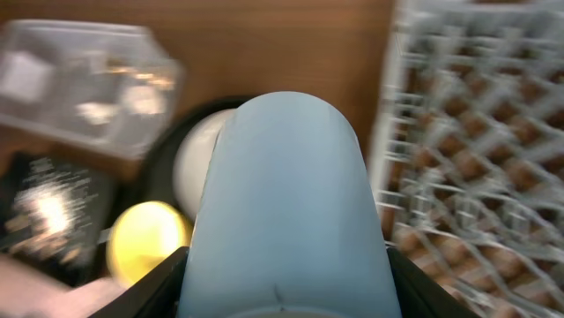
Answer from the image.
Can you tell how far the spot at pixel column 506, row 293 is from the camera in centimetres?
30.8 centimetres
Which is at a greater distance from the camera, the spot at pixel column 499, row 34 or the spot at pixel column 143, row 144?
the spot at pixel column 143, row 144
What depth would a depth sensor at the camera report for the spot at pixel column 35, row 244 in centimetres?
51.8 centimetres
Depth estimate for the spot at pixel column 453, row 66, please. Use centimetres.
38.1 centimetres
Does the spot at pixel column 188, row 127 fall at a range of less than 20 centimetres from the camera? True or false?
false
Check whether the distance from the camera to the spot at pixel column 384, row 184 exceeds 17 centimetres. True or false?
true
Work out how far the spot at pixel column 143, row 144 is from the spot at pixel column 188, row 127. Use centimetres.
8.5 centimetres
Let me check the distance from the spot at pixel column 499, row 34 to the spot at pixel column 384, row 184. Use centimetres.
23.7 centimetres
